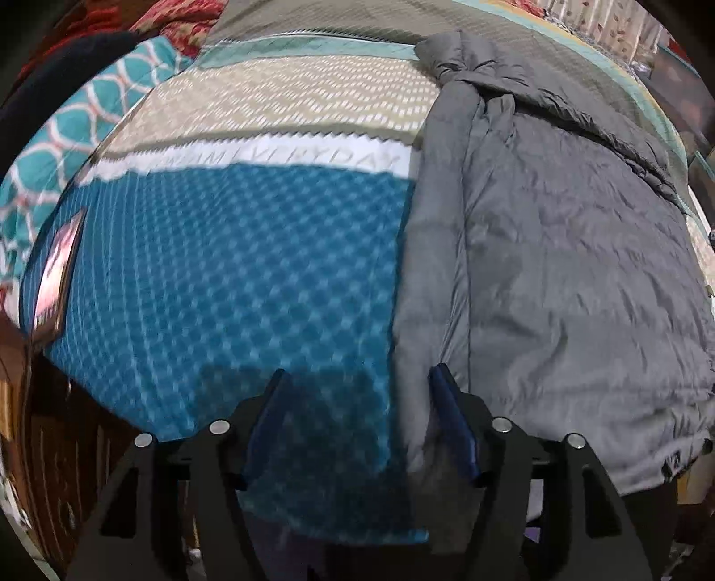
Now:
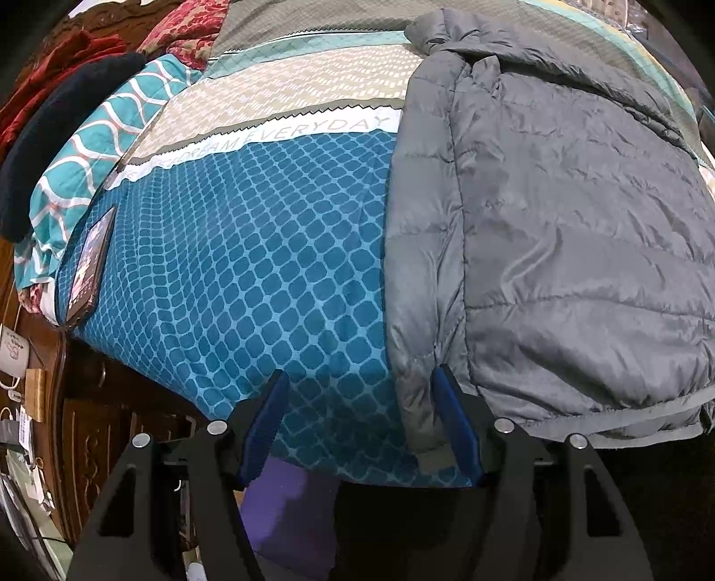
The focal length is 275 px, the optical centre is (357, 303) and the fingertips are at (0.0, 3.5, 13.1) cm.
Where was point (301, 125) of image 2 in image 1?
[299, 149]
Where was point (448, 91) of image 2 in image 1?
[464, 136]
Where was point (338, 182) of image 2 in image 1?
[340, 235]
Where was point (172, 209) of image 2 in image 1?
[146, 230]
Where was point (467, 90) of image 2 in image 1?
[483, 136]
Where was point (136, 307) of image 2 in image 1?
[107, 344]
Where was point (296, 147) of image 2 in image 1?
[292, 179]
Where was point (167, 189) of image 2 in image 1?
[142, 202]
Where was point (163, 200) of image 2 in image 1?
[137, 216]
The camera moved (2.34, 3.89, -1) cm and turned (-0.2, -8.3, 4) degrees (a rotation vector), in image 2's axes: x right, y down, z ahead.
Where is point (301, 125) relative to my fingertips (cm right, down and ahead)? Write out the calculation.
Same point in image 1: (299, 149)
Lens distortion: too large to triangulate
Estimated depth ≈ 20.7 cm
Right of the camera ≈ -5.0 cm
Down from the camera ≈ -16.0 cm
Offset = (right, down, depth) - fingertips = (-5.0, -16.0, 20.7) - (0.0, 3.5, 13.1) = (-5.0, -19.5, 7.6) cm
Is that point where the fingertips would close? no
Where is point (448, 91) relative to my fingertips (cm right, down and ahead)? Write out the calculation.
Same point in image 1: (464, 136)
Lens distortion: too large to triangulate
Estimated depth ≈ 16.7 cm
Right of the camera ≈ 7.5 cm
Down from the camera ≈ -17.4 cm
Offset = (right, down, depth) - fingertips = (7.5, -17.4, 16.7) - (0.0, 3.5, 13.1) = (7.5, -20.9, 3.6) cm
Is that point where the fingertips would close? no
